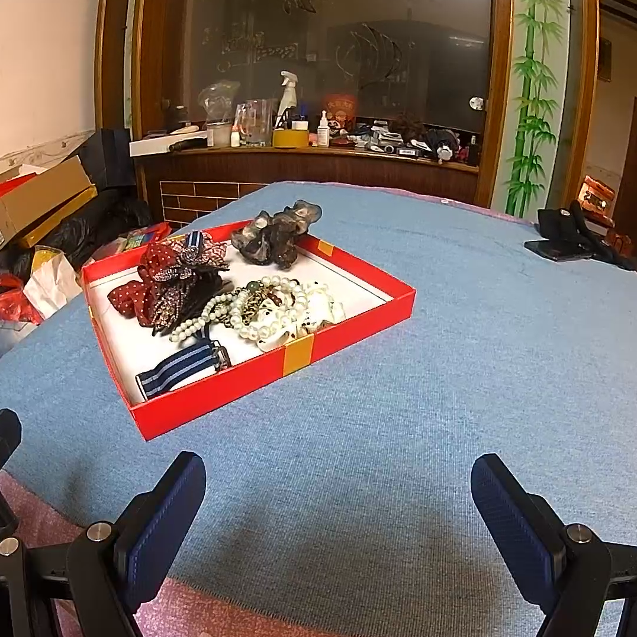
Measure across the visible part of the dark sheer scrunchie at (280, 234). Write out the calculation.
True size: about 10.4 cm
Edge pixels: (247, 262), (318, 206)
Apparent size = sqrt((318 - 247)^2 + (262 - 206)^2) = 90 px
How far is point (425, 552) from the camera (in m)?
0.16
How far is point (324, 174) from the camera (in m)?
0.95
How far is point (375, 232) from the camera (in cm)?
55.3
